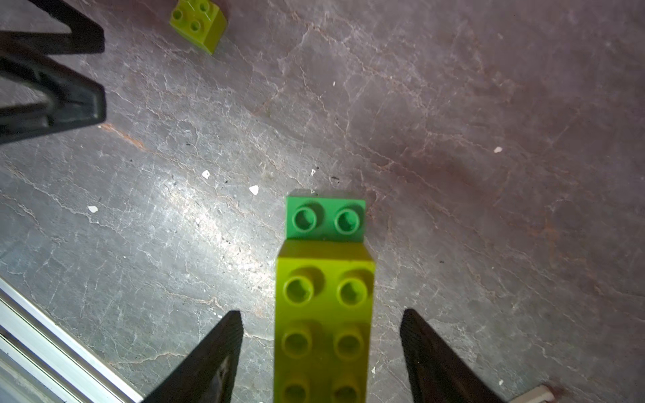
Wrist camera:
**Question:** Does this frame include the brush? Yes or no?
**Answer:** no

**Question:** Where in the image can you see a lime oblong brick?
**Answer:** [326, 348]

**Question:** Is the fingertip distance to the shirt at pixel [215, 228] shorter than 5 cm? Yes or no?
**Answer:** no shirt visible

**Question:** How far should the hand move laterally to line up with the loose lime square brick at pixel [198, 25]?
**Answer:** 10.3 cm to the left

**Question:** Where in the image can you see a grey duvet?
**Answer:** not in frame

